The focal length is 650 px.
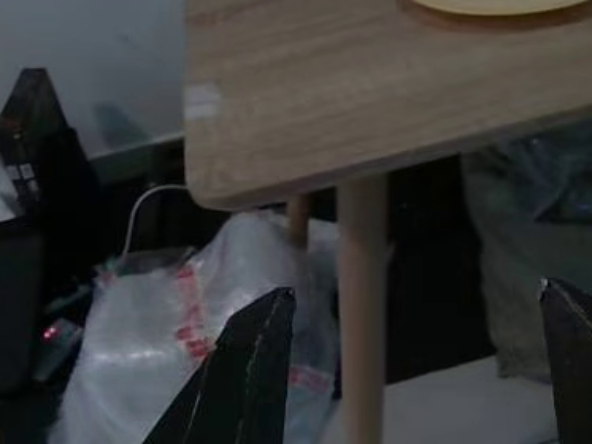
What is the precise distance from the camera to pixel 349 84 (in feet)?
1.467

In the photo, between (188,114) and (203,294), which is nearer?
(188,114)

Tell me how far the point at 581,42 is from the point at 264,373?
1.364ft

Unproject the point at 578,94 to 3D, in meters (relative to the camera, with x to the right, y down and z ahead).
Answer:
(0.173, -0.079, 0.382)

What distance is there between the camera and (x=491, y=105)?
39.3 centimetres

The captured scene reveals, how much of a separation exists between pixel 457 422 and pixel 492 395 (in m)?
0.068

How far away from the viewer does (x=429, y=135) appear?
0.381 m

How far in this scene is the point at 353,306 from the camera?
21.94 inches

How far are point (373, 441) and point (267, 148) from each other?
0.372 m

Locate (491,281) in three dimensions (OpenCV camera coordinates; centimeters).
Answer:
(28.0, 8.5, 90.7)

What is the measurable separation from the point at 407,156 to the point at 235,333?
0.297m

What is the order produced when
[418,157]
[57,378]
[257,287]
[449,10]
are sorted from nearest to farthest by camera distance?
[418,157] < [449,10] < [257,287] < [57,378]

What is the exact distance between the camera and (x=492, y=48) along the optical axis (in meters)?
0.446

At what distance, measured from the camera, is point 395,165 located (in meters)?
0.381

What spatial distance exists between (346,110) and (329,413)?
2.155 feet

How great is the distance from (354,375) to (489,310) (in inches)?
16.28

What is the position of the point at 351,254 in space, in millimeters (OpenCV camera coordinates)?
(46, 26, 531)

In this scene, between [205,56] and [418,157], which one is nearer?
[418,157]

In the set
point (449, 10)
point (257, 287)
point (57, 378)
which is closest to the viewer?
point (449, 10)

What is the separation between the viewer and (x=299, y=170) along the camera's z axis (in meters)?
0.382

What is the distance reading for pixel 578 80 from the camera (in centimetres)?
39.2

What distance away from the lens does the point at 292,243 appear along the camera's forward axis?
3.285ft

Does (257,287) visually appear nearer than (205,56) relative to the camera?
No
